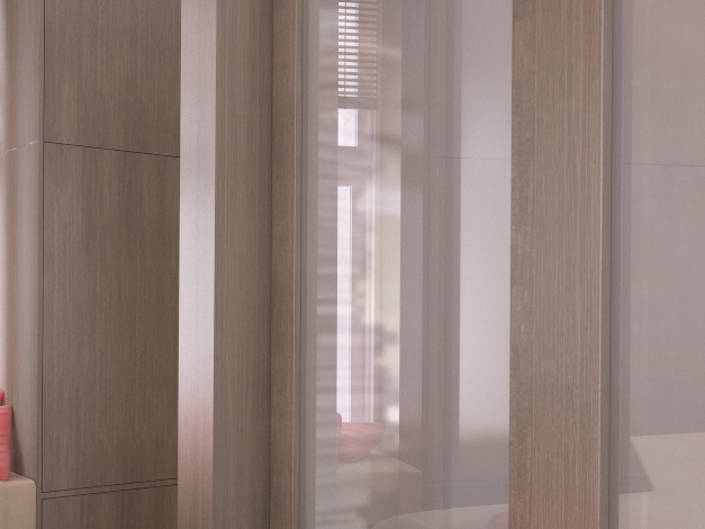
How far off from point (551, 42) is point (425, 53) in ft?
1.13

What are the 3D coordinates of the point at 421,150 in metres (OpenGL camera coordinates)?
(0.09, 0.15, -1.36)

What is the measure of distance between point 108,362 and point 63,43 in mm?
1233

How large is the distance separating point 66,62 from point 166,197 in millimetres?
652

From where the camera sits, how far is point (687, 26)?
0.90 metres

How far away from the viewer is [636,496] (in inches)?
36.4

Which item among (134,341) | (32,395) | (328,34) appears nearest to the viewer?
(328,34)

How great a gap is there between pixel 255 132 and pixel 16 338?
2375mm

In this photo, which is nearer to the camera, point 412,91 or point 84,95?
point 412,91

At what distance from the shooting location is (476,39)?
4.13 ft

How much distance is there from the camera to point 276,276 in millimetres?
1760

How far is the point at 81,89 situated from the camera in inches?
150

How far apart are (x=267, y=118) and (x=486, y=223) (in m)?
0.68

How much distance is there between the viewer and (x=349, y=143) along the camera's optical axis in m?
1.55

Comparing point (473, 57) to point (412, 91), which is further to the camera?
point (412, 91)

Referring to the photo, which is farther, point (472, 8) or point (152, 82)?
point (152, 82)

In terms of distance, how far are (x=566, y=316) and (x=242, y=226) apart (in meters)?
0.87

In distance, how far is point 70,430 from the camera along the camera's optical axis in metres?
3.72

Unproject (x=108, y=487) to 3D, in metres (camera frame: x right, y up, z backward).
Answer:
(-0.95, -0.87, -3.81)

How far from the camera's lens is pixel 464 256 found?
1262 millimetres

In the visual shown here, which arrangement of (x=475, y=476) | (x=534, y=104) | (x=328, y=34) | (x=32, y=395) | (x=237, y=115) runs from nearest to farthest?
(x=534, y=104) → (x=475, y=476) → (x=328, y=34) → (x=237, y=115) → (x=32, y=395)

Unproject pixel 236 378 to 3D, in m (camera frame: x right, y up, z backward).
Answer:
(-0.20, -0.20, -1.74)

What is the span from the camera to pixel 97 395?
12.5 feet
